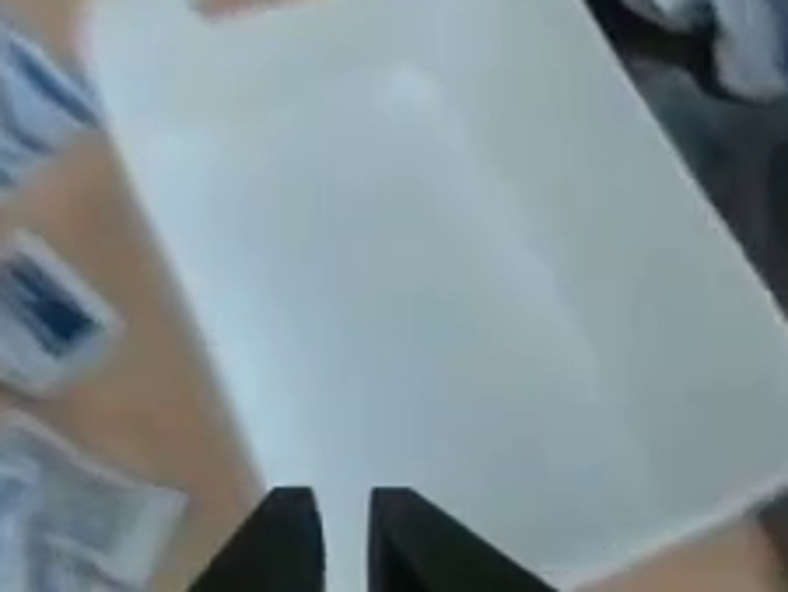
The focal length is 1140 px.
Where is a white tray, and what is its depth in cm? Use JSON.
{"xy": [495, 331], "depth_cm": 36.6}
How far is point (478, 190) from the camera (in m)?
0.386
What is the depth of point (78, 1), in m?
0.402
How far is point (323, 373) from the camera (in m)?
0.356
